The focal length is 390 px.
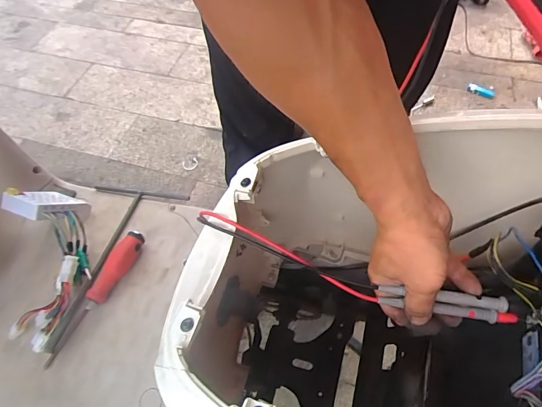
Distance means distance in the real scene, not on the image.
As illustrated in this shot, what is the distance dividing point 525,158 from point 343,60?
25.2cm

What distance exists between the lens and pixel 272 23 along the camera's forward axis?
22.9 centimetres

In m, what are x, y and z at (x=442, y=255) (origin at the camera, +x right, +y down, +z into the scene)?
(0.135, 0.041, 0.307)

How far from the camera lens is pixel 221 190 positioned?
1.061m

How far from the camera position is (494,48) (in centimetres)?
137.1

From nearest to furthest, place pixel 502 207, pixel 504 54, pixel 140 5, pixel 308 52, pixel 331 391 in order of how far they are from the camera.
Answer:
pixel 308 52 < pixel 502 207 < pixel 331 391 < pixel 504 54 < pixel 140 5

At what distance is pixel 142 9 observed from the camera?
5.191 ft

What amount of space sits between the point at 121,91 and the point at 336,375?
3.811 feet

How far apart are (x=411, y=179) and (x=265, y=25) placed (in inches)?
6.09

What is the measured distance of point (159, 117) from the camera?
1.226 metres

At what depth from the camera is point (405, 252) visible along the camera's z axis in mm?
311

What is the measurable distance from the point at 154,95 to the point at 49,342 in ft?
3.062

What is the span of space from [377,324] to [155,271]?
1.141 feet

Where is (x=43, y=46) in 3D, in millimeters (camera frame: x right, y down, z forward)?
(-839, -578, 1445)

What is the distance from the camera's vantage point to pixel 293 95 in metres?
0.256

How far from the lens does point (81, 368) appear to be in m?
0.510

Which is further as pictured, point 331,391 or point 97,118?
point 97,118

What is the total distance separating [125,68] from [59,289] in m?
1.000

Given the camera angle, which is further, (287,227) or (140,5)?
(140,5)

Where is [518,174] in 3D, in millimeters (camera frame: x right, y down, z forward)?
(250, -29, 395)

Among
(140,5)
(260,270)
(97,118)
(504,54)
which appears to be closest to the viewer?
(260,270)

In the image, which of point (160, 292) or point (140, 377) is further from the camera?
point (160, 292)

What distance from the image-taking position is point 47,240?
0.646m
